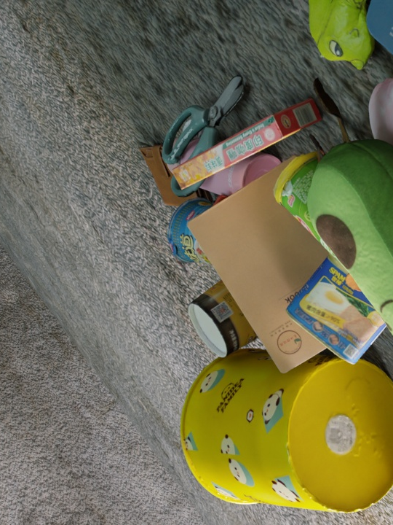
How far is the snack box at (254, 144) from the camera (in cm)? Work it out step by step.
Edge pixels: (175, 178), (317, 106)
Real size parallel to the image plane ≈ 16.9 cm
Apparent size = √((317 - 175)² + (178 - 106)²) = 159 px
Focal length ≈ 670 px
Depth = focal length × real size / apparent size = 670 × 16.9 / 159 = 71.2 cm
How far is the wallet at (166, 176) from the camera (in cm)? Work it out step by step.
Edge pixels: (141, 147), (184, 201)
Real size parallel to the image plane ≈ 10.7 cm
Apparent size = √((184 - 141)² + (201 - 147)²) = 69 px
Depth = focal length × real size / apparent size = 670 × 10.7 / 69 = 103.9 cm
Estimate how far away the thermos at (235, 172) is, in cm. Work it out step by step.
Edge pixels: (185, 149), (272, 168)
Real size parallel to the image plane ≈ 11.5 cm
Apparent size = √((272 - 185)² + (168 - 149)²) = 89 px
Depth = focal length × real size / apparent size = 670 × 11.5 / 89 = 86.6 cm
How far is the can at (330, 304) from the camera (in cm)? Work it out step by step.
Edge pixels: (304, 283), (374, 341)
Real size parallel to the image plane ≈ 9.9 cm
Apparent size = √((374 - 304)² + (341 - 283)²) = 91 px
Depth = focal length × real size / apparent size = 670 × 9.9 / 91 = 72.9 cm
